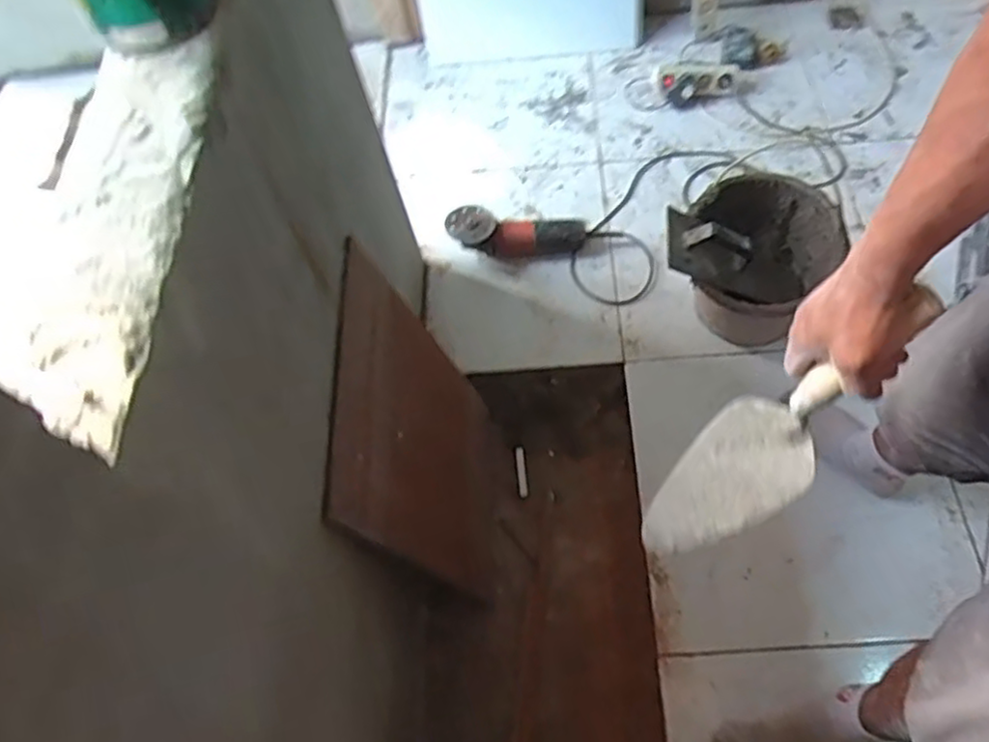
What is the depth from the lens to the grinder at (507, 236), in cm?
139.6
